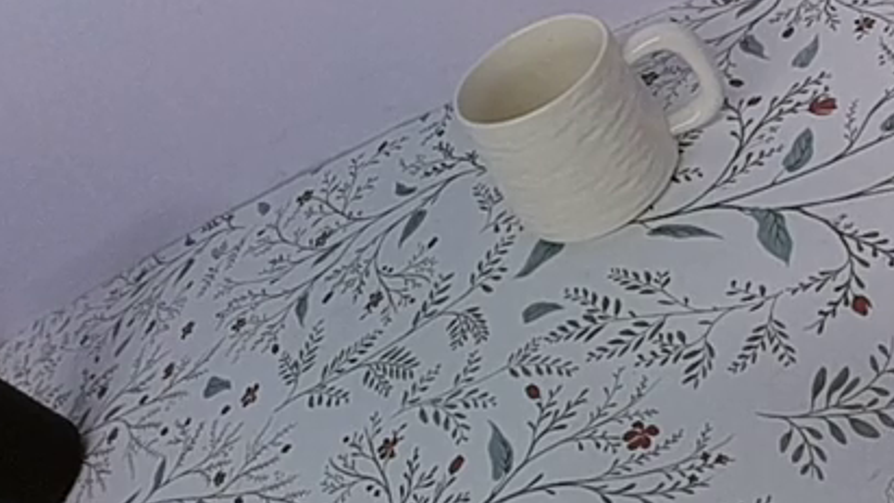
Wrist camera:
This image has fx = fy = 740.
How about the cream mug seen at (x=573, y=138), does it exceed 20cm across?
nope

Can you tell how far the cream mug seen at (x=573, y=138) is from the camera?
about 13.6in

